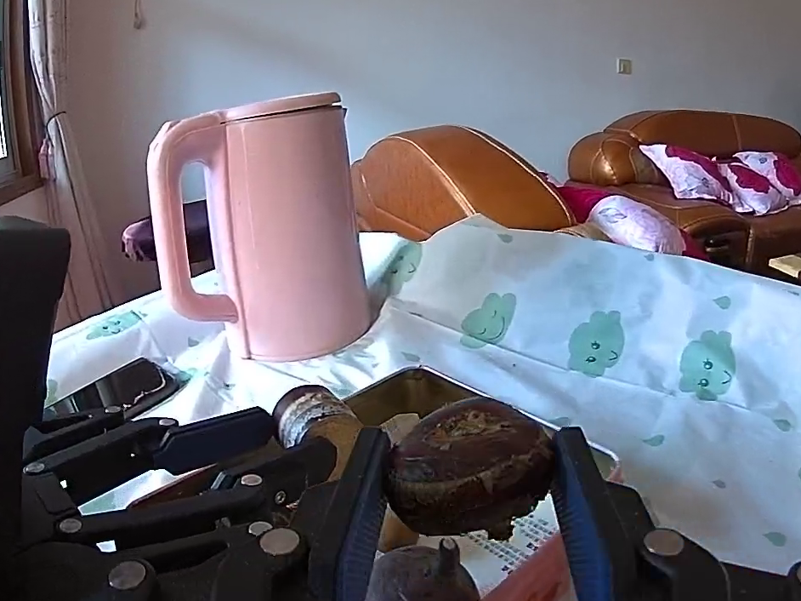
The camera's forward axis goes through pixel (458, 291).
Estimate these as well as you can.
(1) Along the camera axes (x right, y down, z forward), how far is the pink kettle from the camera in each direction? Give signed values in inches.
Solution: (-5.7, -4.1, 14.6)
